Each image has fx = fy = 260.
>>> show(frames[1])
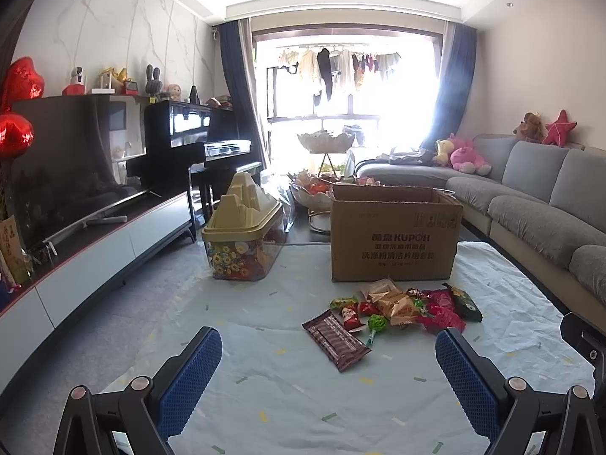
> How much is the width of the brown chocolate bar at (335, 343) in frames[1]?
Looks like 4.0 centimeters.
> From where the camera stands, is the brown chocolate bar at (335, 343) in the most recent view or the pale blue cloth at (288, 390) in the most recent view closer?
the pale blue cloth
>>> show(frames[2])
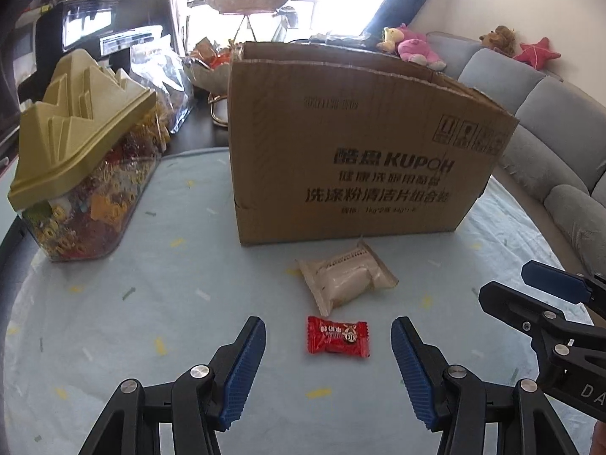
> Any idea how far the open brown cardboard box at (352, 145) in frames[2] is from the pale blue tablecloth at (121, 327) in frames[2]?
Straight line: 21.5 centimeters.
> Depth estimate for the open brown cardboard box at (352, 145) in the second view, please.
The depth is 15.8 centimeters.
